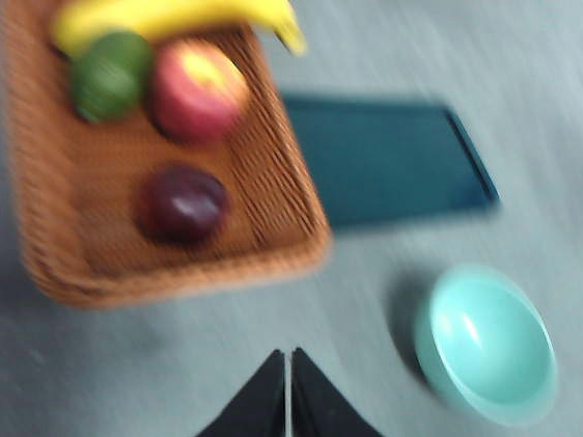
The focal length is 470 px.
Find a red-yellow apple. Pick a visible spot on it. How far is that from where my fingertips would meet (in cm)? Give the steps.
Where the fingertips would meet: at (292, 362), depth ≈ 12.3 cm
Red-yellow apple: at (199, 90), depth ≈ 34.2 cm
Ahead = object depth - fingertip depth = 34.2 - 12.3 = 21.9 cm
Right of the fingertips ≈ -6.6 cm
Down from the fingertips ≈ -14.5 cm
Total distance = √(ahead² + right² + down²) = √(21.9² + (-6.6)² + (-14.5)²) = 27.1 cm
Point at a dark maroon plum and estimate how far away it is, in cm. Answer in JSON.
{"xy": [185, 206], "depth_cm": 31.0}
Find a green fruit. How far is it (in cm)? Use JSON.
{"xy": [111, 76], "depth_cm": 33.9}
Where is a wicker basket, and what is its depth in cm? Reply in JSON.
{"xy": [292, 198], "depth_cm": 36.2}
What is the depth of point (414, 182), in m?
0.497
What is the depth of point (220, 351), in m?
0.342
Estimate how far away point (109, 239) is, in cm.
33.5
